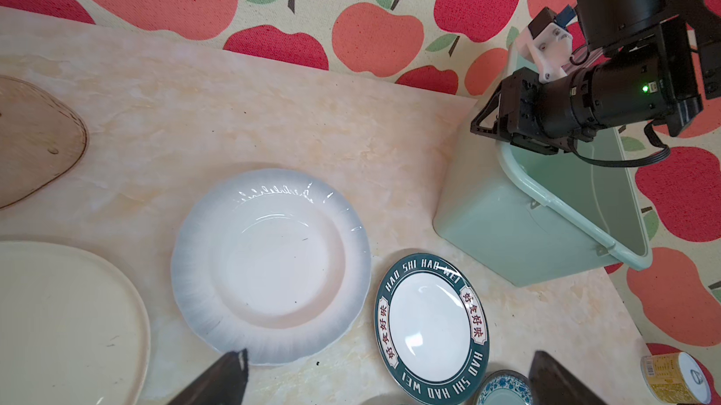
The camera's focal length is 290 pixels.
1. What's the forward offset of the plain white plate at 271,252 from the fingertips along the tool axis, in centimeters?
23.2 cm
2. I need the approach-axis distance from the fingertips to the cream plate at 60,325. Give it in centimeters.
11.8 cm
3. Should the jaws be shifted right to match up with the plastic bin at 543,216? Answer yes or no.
yes
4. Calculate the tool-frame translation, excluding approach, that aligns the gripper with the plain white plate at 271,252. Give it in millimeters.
left by 142 mm / down by 132 mm
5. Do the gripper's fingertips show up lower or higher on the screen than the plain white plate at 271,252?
lower
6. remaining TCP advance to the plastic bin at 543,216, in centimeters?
24.3 cm
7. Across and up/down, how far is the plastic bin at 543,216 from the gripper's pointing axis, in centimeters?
right by 18.7 cm / down by 9.0 cm
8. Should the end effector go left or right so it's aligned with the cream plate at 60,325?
left
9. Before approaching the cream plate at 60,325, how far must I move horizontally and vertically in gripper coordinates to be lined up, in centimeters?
left by 28.3 cm / down by 12.0 cm
